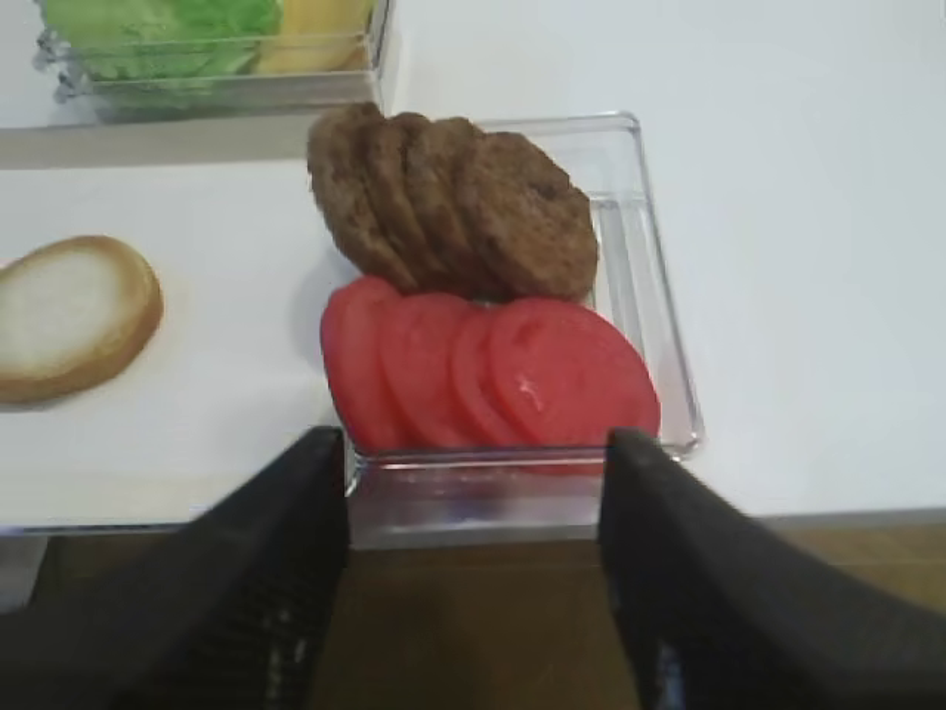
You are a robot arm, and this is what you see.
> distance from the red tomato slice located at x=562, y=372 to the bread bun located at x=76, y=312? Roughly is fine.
24 cm
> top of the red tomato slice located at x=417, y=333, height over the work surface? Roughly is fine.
6 cm
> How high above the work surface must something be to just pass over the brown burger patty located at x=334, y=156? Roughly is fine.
9 cm
